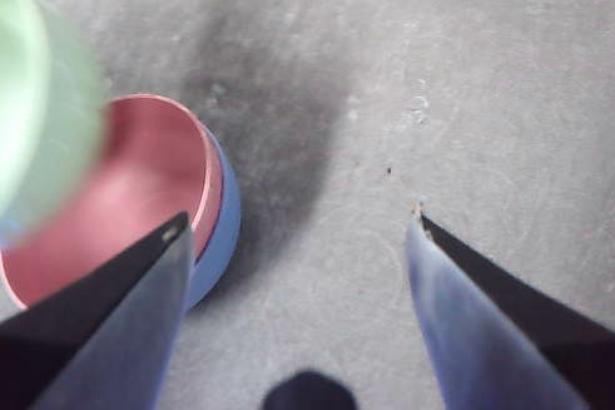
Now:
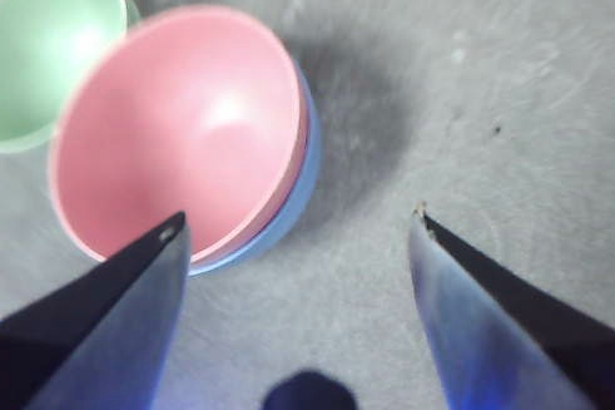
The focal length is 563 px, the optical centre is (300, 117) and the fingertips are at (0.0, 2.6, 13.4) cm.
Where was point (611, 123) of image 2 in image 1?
[476, 151]
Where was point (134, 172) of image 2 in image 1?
[74, 254]
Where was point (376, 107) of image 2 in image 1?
[289, 166]
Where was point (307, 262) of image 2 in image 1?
[240, 312]
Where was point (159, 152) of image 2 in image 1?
[97, 234]
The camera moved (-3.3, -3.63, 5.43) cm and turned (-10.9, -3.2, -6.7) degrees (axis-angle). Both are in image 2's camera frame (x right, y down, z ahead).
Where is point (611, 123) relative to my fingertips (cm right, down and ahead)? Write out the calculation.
Match in image 1: (476, 151)
Lens distortion: small
Without the rotation = (476, 151) rotated by (10.9, 3.2, 6.7) degrees = (513, 66)
Parallax in x = 513 - 611 = -98 px
Pixels from centre = 513 - 300 = 213 px
Depth = (focal length * move right - pixels from centre * move ahead) / parallax = (563 * (-3.3) - 213 * 5.43) / (-98) = (-1857.9 - 1156.59) / (-98) = -3014.49 / (-98) = 30.8 cm
Right of the camera = (x - centre x) * depth / focal length = (611 - 300) * 30.8 / 563 = 17.0 cm
Down from the camera = (y - centre y) * depth / focal length = (123 - 117) * 30.8 / 563 = 0.3 cm
From the fingertips = (right, down, depth) - fingertips = (17.0, 0.3, 30.8) - (0.0, 2.6, 13.4) = (17.0, -2.3, 17.4) cm
Between the fingers? no
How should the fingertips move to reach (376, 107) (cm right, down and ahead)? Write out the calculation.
Match in image 1: (289, 166)
Lens distortion: small
Without the rotation = (289, 166) rotated by (10.9, 3.2, 6.7) degrees = (321, 59)
Parallax in x = 321 - 376 = -55 px
Pixels from centre = 321 - 300 = 21 px
Depth = (focal length * move right - pixels from centre * move ahead) / parallax = (563 * (-3.3) - 21 * 5.43) / (-55) = (-1857.9 - 114.03) / (-55) = -1971.93 / (-55) = 35.9 cm
Right of the camera = (x - centre x) * depth / focal length = (376 - 300) * 35.9 / 563 = 4.8 cm
Down from the camera = (y - centre y) * depth / focal length = (107 - 117) * 35.9 / 563 = -0.6 cm
From the fingertips = (right, down, depth) - fingertips = (4.8, -0.6, 35.9) - (0.0, 2.6, 13.4) = (4.8, -3.2, 22.5) cm
Between the fingers? no
